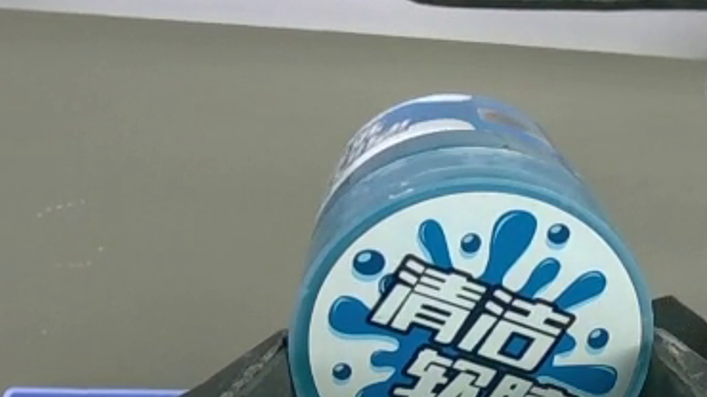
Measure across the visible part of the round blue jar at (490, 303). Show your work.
Real size ≈ 6.1 cm
Opposite edges: (309, 258), (650, 343)
Size in the image = √((650 − 309)² + (343 − 258)²) = 351 px
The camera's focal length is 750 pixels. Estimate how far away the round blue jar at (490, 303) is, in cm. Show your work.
Distance from the camera = focal length × real size ÷ size in the image = 750 × 6.1 ÷ 351 = 13.0 cm
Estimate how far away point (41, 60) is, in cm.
55.1
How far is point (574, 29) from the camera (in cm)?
70.2
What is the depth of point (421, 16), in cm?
68.7
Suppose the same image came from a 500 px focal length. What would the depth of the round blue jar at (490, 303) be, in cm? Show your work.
Distance from the camera = focal length × real size ÷ size in the image = 500 × 6.1 ÷ 351 = 8.7 cm
